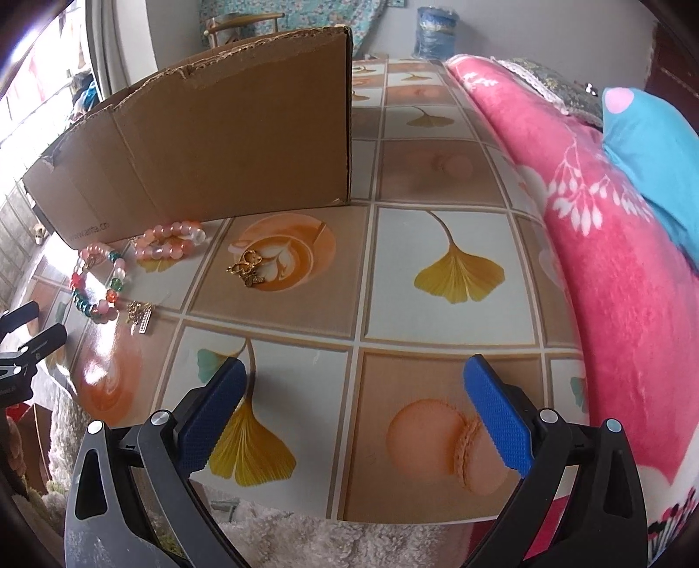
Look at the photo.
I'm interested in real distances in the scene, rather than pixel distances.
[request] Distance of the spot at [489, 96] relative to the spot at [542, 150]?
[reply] About 17.3 cm
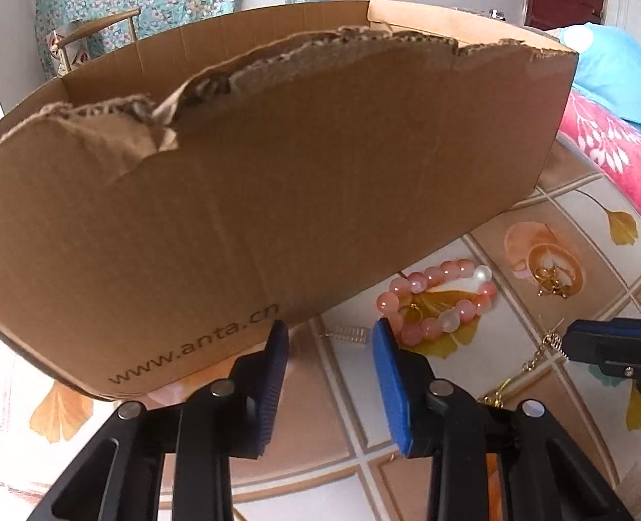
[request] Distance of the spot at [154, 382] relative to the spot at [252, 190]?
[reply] About 8.6 cm
